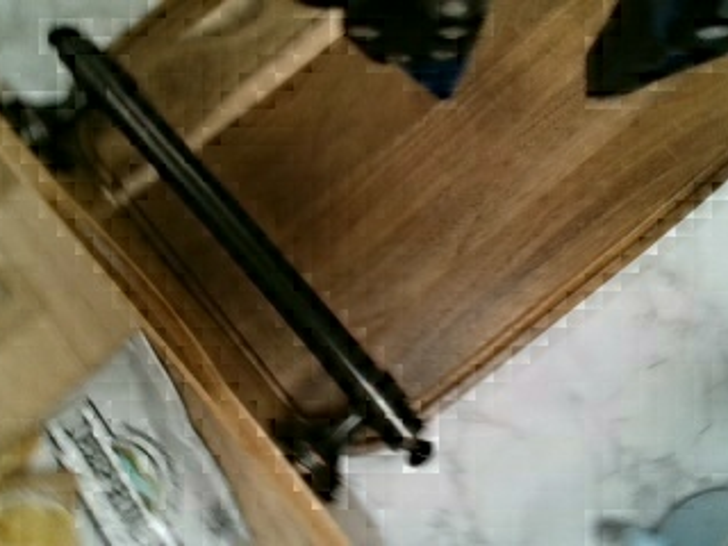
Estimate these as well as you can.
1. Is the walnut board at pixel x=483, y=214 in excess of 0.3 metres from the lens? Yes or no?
Yes
